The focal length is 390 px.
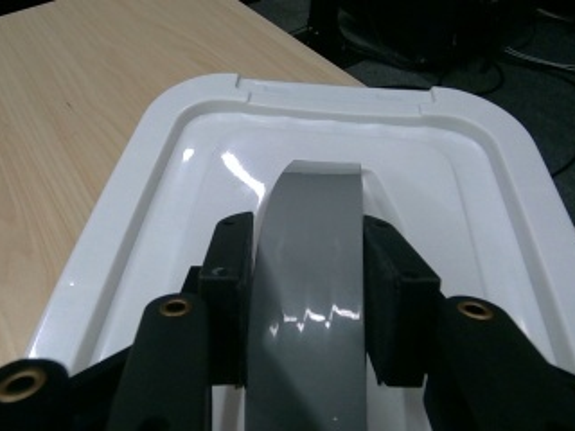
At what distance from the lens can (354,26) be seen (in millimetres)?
1631

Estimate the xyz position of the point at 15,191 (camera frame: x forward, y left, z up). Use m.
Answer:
(0.308, 0.225, 0.020)

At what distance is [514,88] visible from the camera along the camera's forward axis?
5.260 feet

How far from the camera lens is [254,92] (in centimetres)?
18.2

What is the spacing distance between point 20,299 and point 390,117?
0.854 ft

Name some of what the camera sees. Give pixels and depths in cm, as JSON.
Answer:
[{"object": "white lid", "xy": [151, 189], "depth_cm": 14.8}]

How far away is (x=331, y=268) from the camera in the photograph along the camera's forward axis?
3.26 inches

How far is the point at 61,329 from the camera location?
0.340 ft

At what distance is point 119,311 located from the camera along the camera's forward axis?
0.363 ft

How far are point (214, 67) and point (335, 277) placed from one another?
39.3 cm

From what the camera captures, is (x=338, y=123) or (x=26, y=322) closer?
(x=338, y=123)

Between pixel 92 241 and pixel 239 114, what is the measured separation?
0.09 m

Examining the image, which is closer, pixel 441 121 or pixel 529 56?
pixel 441 121

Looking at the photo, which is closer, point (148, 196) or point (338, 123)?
point (148, 196)

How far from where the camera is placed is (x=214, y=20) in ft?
1.59

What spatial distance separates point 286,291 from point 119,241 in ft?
0.21

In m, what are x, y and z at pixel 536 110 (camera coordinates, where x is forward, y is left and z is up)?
(1.527, -0.936, 0.397)

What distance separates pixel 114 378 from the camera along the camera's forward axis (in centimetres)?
6.4
